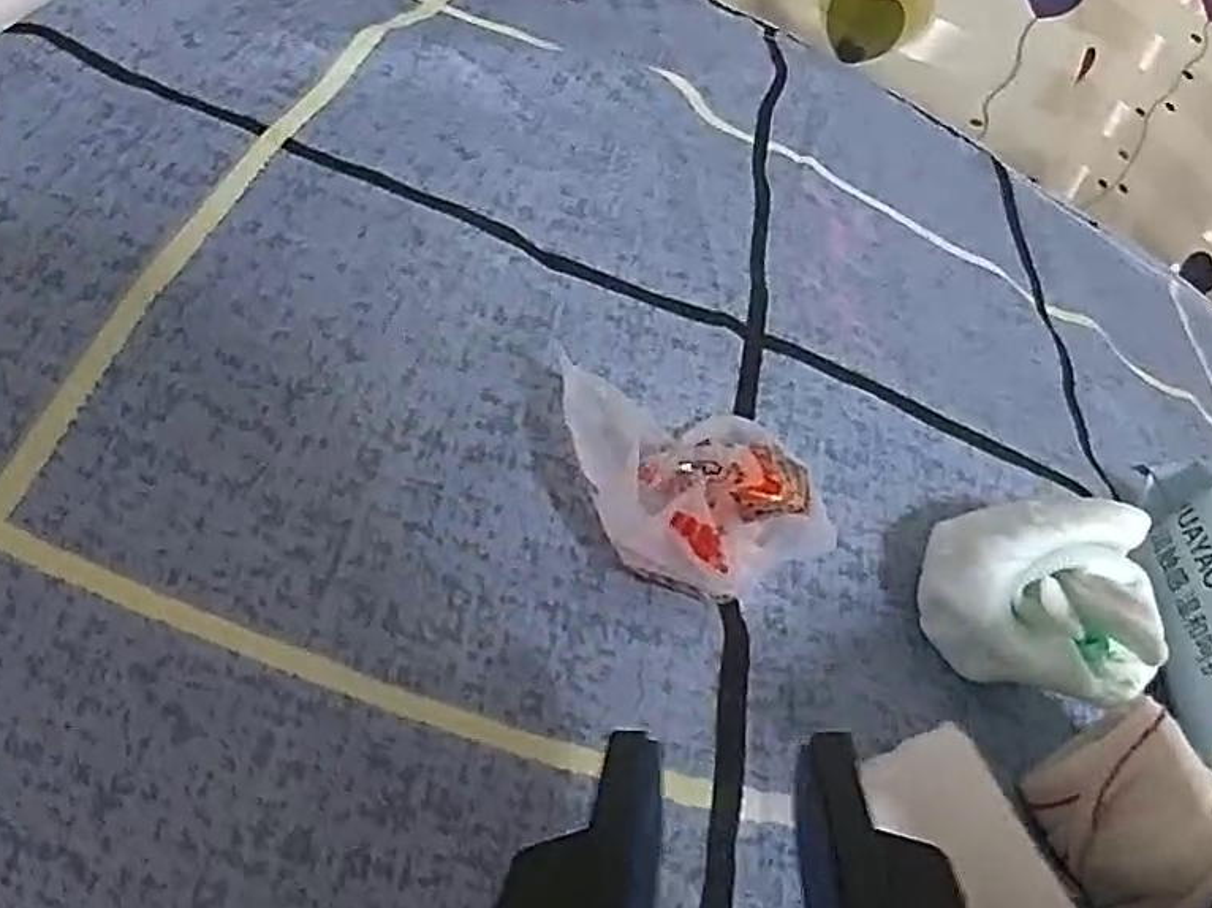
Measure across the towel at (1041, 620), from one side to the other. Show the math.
Physical size ≈ 4.9 cm
Edges: (1041, 502), (1041, 687)
Size in pixels = 687 - 502 = 185 px
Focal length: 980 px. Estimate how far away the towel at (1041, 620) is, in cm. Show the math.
Depth = focal length * physical size / size in pixels = 980 * 4.9 / 185 = 26.0 cm
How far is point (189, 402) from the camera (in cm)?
19.3
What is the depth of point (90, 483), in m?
0.170
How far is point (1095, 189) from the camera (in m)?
0.695
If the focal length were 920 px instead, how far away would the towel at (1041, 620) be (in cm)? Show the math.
Depth = focal length * physical size / size in pixels = 920 * 4.9 / 185 = 24.4 cm
